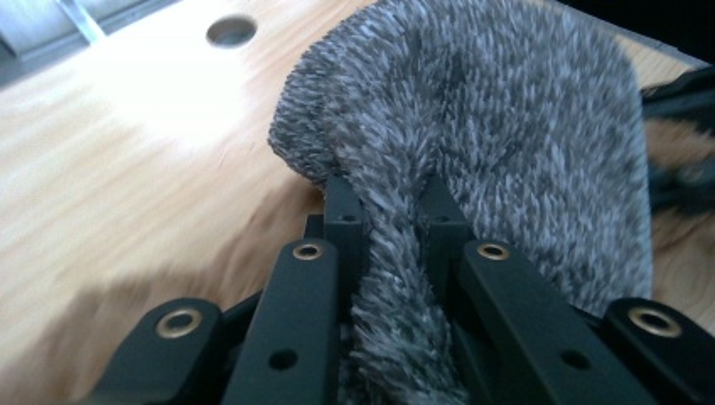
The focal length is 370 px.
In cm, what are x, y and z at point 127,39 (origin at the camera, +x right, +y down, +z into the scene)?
(-22.5, -16.0, 35.7)

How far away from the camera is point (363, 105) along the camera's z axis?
10.1 centimetres

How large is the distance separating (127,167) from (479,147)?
10.56 inches

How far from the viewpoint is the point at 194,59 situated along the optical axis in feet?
1.11

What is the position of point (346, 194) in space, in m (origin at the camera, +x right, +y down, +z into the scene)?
(-0.002, -0.002, 0.095)

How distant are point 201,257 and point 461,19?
20.4 centimetres

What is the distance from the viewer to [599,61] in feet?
0.41

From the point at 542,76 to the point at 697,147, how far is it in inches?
3.80

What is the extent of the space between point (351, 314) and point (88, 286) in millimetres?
225

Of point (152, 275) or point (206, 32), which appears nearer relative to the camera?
point (152, 275)

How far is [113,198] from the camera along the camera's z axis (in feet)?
0.86

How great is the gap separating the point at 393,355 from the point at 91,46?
1.399 ft

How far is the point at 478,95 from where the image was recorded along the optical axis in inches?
4.71

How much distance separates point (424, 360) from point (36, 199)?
1.031ft

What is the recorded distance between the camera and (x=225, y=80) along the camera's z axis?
324 millimetres

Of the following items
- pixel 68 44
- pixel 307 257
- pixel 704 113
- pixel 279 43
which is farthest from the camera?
pixel 68 44

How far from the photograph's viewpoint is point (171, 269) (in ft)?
0.77

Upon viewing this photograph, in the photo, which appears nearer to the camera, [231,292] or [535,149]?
[535,149]

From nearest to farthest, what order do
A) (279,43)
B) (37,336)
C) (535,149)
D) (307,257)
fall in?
(307,257) → (535,149) → (37,336) → (279,43)

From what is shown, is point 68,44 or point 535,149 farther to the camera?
point 68,44

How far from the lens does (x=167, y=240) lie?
24.5 centimetres

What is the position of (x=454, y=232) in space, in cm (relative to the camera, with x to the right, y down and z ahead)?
(2.3, 0.7, 8.4)

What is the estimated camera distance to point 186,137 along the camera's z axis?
29.2cm
